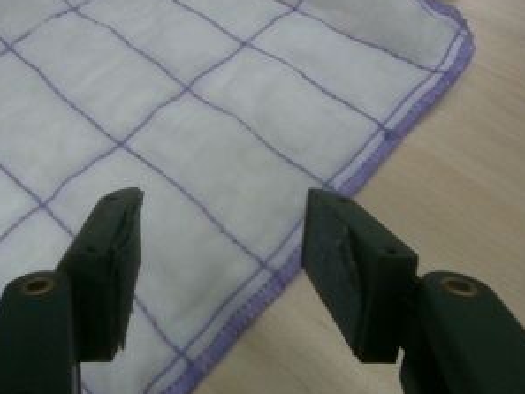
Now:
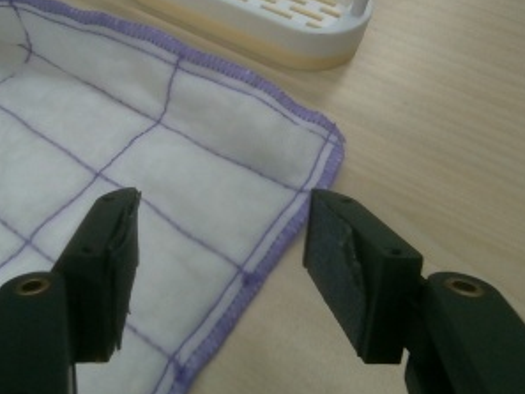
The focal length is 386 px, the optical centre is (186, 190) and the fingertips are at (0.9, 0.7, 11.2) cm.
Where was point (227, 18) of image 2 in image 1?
out of view
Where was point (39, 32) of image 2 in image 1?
out of view
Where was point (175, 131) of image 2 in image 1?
[312, 17]
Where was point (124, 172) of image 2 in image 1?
[269, 44]
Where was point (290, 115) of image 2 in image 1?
[426, 6]
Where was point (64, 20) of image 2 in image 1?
out of view
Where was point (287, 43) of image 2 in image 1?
out of view
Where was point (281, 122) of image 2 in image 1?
[420, 11]
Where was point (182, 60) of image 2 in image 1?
out of view
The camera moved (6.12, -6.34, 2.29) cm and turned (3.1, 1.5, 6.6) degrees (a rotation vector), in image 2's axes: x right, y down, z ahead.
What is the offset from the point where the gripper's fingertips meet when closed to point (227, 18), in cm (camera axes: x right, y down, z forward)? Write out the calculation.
Match in image 1: out of view, so can't triangulate
Depth by eye ≈ 22.8 cm
Right of the camera = (x − centre x) × depth ÷ focal length = (227 − 186) × 22.8 ÷ 386 = 2.4 cm
Down from the camera = (y − centre y) × depth ÷ focal length = (18 − 190) × 22.8 ÷ 386 = -10.2 cm
Offset = (right, down, depth) − fingertips = (2.4, -10.2, 22.8) − (0.9, 0.7, 11.2) = (1.5, -10.9, 11.6) cm
Between the fingers? no
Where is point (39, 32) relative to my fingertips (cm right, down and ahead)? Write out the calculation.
Match in image 1: out of view, so can't triangulate
Depth by eye ≈ 24.1 cm
Right of the camera = (x − centre x) × depth ÷ focal length = (39 − 186) × 24.1 ÷ 386 = -9.2 cm
Down from the camera = (y − centre y) × depth ÷ focal length = (32 − 190) × 24.1 ÷ 386 = -9.9 cm
Offset = (right, down, depth) − fingertips = (-9.2, -9.9, 24.1) − (0.9, 0.7, 11.2) = (-10.1, -10.6, 12.9) cm
Between the fingers? no
